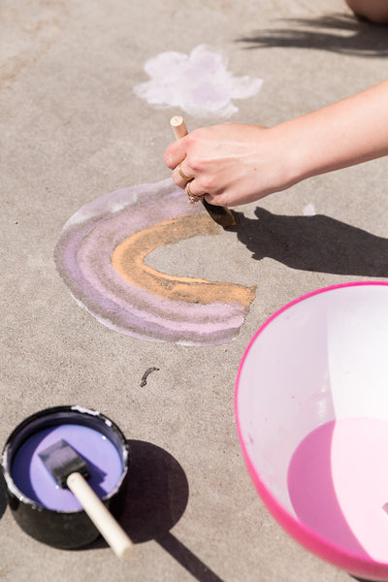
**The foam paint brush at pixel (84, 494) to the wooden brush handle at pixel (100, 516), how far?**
0.031 metres or so.

